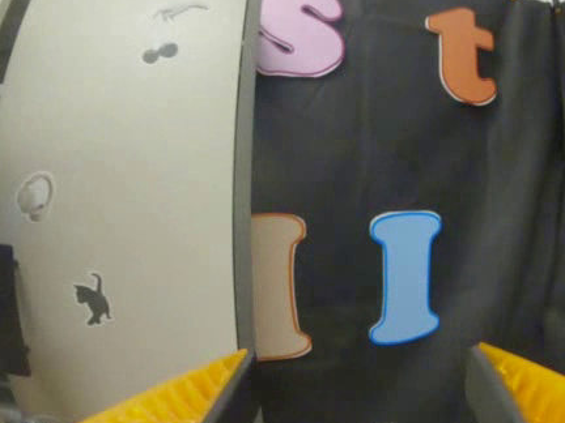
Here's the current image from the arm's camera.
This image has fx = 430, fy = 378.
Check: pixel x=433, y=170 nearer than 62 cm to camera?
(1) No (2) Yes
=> 1
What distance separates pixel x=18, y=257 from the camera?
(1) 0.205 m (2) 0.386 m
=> 2
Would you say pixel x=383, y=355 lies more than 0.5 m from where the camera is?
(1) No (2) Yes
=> 2
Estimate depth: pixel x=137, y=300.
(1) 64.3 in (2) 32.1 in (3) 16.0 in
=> 3
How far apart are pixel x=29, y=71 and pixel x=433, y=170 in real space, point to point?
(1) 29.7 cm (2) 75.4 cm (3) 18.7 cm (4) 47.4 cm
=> 2
